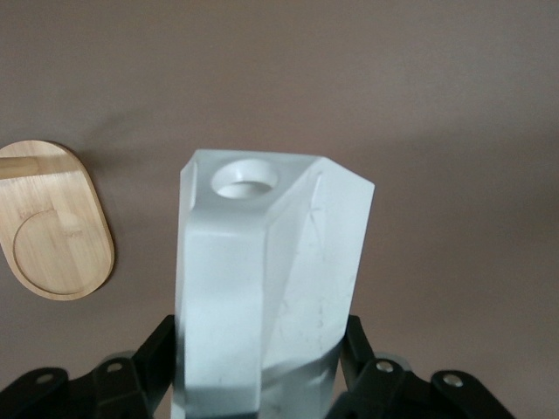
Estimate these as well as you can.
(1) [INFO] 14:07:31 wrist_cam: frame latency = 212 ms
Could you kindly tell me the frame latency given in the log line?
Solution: 212 ms
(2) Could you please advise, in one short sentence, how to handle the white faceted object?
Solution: Please hold it steadily by its sides and set it down gently, as it could chip if dropped.
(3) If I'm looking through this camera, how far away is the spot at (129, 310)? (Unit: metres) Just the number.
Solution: 0.490
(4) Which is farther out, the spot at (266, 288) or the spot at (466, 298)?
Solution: spot at (466, 298)
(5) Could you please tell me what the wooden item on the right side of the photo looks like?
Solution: Sorry, the wooden item is on the left.
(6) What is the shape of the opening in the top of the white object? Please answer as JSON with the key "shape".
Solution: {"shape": "round"}
